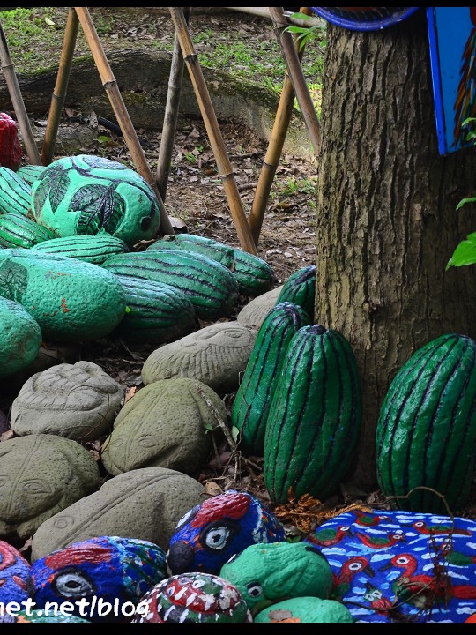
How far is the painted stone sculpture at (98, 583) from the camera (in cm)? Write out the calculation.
Opposite edges: (30, 576), (167, 576)
Actual span: about 36.3 cm
Span in the image = 167 - 30 = 137 px
Focal length: about 820 px
Depth = focal length * actual span / span in the image = 820 * 36.3 / 137 = 217.3 cm
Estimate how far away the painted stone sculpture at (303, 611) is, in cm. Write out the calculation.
Opposite edges: (253, 618), (353, 618)
Actual span: about 24.7 cm
Span in the image = 353 - 253 = 100 px
Depth = focal length * actual span / span in the image = 820 * 24.7 / 100 = 202.5 cm
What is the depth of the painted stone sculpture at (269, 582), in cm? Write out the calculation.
Opposite edges: (220, 577), (323, 555)
Actual span: about 27.5 cm
Span in the image = sqrt((323 - 220)^2 + (577 - 555)^2) = 105 px
Depth = focal length * actual span / span in the image = 820 * 27.5 / 105 = 214.8 cm
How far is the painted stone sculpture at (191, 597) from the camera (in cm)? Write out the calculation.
Opposite edges: (132, 617), (251, 617)
Actual span: about 28.8 cm
Span in the image = 251 - 132 = 119 px
Depth = focal length * actual span / span in the image = 820 * 28.8 / 119 = 198.5 cm
